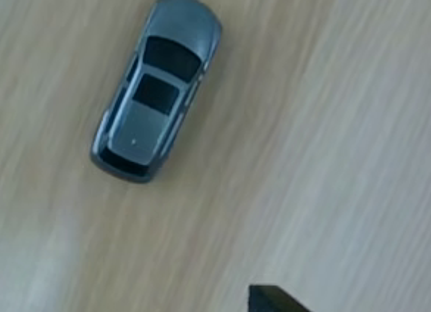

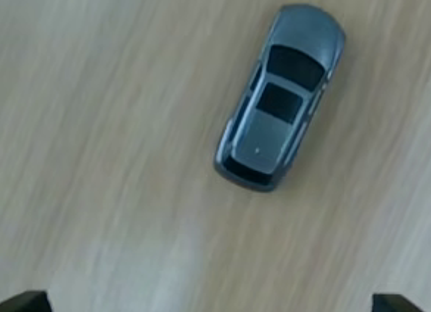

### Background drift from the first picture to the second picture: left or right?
right

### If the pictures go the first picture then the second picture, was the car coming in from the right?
no

